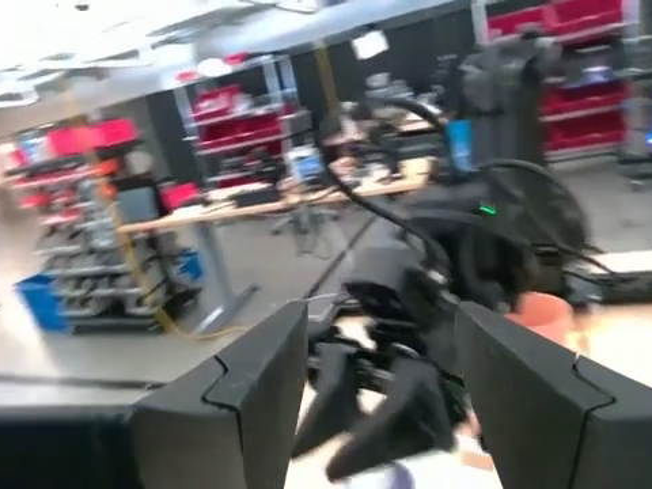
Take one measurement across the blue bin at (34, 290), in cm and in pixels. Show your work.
Actual size ≈ 44.4 cm
Edge pixels: (31, 278), (52, 331)
Size in the image = √((52 - 31)² + (331 - 278)²) = 57 px
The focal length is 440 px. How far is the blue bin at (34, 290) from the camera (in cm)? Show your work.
Depth = focal length × actual size / size in the image = 440 × 44.4 / 57 = 342.7 cm
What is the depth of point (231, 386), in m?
0.065
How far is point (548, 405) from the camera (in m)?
0.067
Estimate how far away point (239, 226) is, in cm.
522.3
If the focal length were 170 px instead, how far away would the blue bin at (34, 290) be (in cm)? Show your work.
Depth = focal length × actual size / size in the image = 170 × 44.4 / 57 = 132.4 cm
